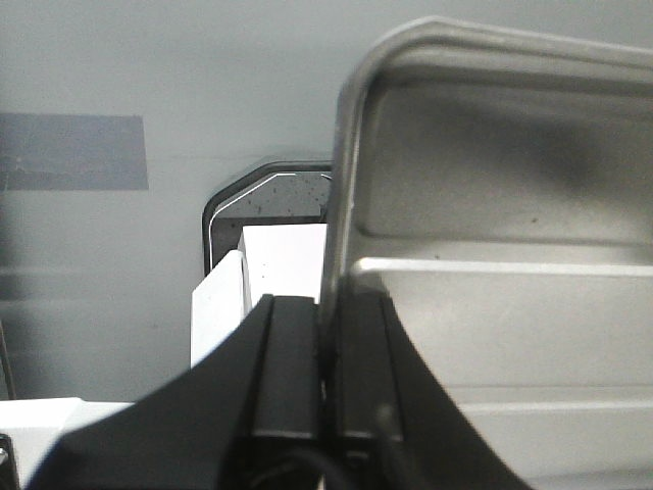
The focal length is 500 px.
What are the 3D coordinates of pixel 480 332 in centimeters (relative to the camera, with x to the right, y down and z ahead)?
(5.1, 3.4, 15.7)

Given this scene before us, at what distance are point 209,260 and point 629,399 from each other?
2.639 feet

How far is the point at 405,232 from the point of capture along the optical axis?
141mm

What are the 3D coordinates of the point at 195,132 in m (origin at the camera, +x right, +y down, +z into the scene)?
(-0.229, -0.176, 0.975)

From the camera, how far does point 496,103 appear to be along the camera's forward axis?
0.445 ft

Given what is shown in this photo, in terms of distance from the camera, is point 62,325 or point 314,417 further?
point 62,325

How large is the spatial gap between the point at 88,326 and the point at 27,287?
15.7cm

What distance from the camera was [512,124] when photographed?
0.454ft

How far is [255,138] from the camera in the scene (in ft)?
3.311

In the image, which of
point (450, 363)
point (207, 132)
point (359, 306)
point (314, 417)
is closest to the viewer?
point (314, 417)

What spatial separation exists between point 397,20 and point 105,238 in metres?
0.747

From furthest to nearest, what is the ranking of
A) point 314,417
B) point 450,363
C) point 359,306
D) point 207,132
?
point 207,132 → point 450,363 → point 359,306 → point 314,417

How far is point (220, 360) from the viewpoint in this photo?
0.090 meters

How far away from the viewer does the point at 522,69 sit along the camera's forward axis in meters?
0.128

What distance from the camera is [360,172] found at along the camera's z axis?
13.5 cm

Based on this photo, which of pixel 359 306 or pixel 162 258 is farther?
pixel 162 258

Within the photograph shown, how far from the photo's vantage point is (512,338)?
0.161 metres

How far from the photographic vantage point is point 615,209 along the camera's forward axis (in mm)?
161

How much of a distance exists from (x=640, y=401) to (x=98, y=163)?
0.946 metres

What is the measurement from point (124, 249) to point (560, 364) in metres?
0.943

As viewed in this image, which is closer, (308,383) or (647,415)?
(308,383)

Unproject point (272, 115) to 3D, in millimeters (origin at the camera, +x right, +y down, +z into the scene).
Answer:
(-82, -214, 1002)

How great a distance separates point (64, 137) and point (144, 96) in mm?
167
